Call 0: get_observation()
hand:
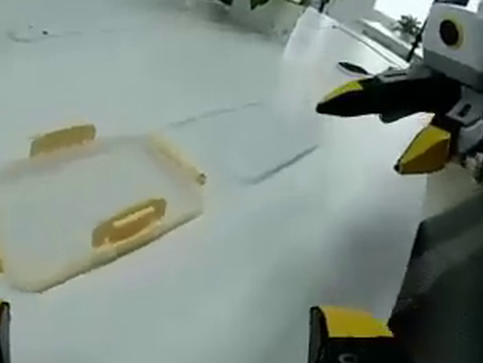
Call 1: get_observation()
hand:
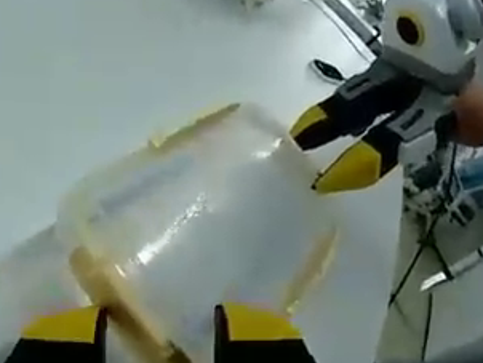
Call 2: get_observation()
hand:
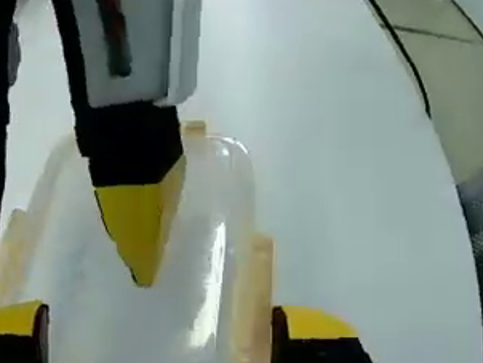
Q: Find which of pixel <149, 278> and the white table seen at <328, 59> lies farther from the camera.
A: The white table seen at <328, 59>
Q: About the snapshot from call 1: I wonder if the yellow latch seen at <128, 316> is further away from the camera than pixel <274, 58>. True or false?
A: False
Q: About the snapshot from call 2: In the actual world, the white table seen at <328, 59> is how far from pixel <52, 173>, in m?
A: 0.279 metres
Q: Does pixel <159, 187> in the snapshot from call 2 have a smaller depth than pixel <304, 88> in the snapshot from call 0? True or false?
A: True
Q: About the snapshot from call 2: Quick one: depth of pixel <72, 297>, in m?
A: 0.188 metres
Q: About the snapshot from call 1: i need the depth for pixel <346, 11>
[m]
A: 3.216 metres
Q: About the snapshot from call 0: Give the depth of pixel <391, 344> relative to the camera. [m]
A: 0.089 metres
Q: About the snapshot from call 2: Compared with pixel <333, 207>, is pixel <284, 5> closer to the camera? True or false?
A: False
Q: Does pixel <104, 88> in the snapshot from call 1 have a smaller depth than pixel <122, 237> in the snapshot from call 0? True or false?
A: False
